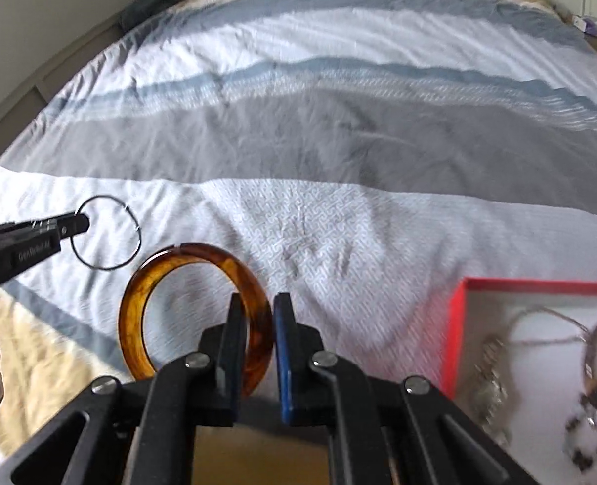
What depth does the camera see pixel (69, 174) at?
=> 366 mm
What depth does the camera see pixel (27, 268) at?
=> 121 mm
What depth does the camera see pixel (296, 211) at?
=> 253 mm
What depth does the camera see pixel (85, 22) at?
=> 1006 mm
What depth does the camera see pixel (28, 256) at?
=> 121 mm
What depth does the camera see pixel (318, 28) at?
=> 494 mm
